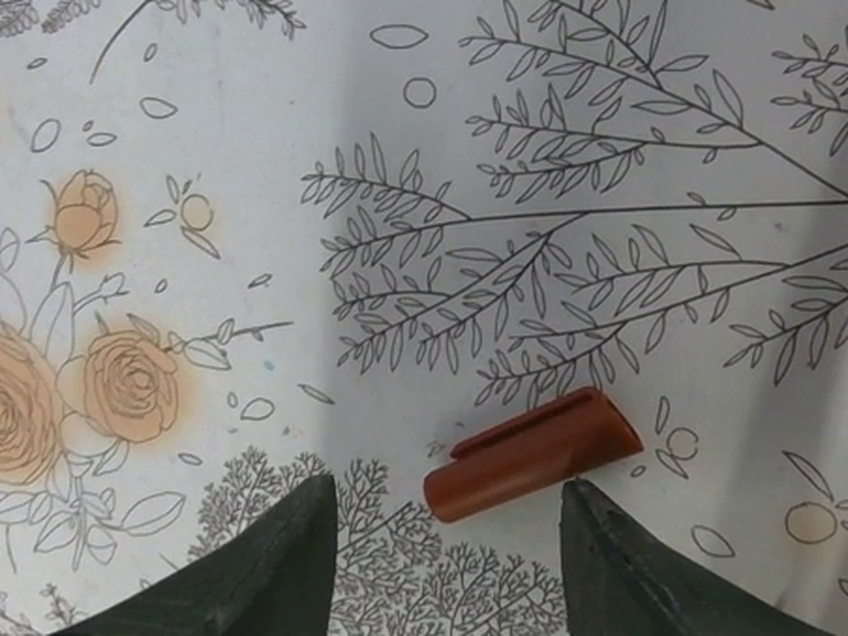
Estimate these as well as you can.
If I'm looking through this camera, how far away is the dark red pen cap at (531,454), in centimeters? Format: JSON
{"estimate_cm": 15.1}
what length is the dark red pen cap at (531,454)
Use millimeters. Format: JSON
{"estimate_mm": 41}
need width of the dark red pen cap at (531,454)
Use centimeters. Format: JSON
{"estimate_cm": 1.4}
